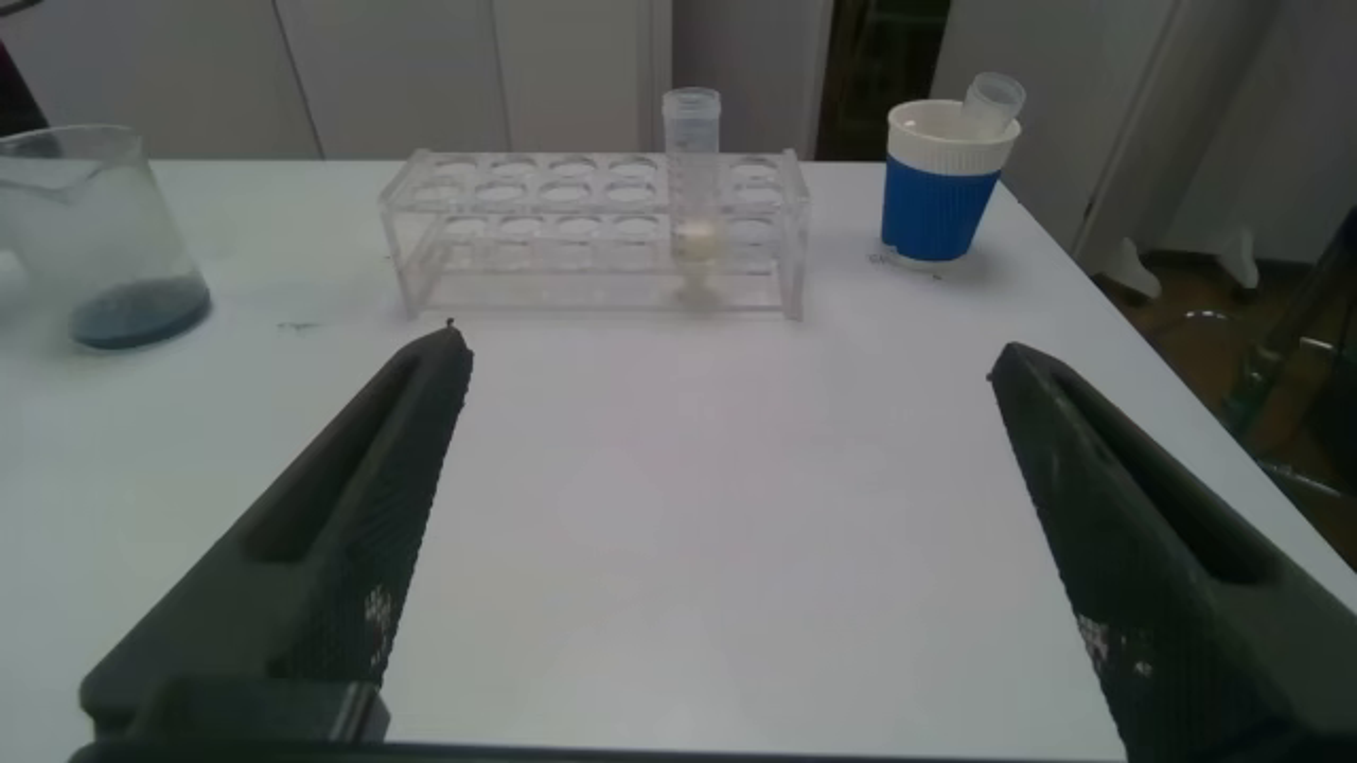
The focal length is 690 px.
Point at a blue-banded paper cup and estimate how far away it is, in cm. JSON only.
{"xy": [944, 162], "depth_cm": 40.5}
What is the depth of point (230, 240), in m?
0.496
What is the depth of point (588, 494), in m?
0.307
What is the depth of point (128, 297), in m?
0.376
